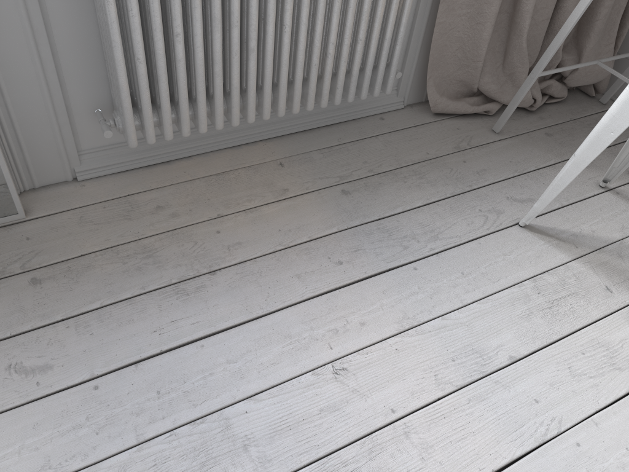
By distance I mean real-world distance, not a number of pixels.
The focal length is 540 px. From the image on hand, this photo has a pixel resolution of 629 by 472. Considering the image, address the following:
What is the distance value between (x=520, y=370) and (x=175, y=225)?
918 mm

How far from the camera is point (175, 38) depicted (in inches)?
50.1

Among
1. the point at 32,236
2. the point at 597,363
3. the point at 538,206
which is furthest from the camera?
the point at 538,206

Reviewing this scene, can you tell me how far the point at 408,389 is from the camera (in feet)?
3.83

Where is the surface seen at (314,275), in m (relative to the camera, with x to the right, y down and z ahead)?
(0.00, 0.10, 1.36)

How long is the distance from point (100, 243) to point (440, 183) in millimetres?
992

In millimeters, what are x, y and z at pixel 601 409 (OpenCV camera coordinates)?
(624, 381, 1186)

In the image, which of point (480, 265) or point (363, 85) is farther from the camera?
point (363, 85)

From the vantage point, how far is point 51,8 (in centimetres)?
122

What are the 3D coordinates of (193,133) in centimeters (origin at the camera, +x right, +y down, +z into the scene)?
(-36, -30, 163)

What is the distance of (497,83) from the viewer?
6.26ft

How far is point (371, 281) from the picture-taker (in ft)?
4.50

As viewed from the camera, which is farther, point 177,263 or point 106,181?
point 106,181

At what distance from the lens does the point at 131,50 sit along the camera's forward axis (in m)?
1.28

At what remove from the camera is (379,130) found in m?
1.84

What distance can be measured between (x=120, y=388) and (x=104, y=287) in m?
0.27

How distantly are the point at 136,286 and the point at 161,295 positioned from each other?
66 mm

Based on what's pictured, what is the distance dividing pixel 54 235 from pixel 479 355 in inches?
42.3

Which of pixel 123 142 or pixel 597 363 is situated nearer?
pixel 597 363

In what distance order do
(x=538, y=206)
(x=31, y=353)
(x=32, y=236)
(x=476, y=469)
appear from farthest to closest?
(x=538, y=206) → (x=32, y=236) → (x=31, y=353) → (x=476, y=469)

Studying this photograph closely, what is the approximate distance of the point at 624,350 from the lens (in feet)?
4.27

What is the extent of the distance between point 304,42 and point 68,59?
1.94ft

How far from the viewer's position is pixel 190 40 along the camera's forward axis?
52.6 inches
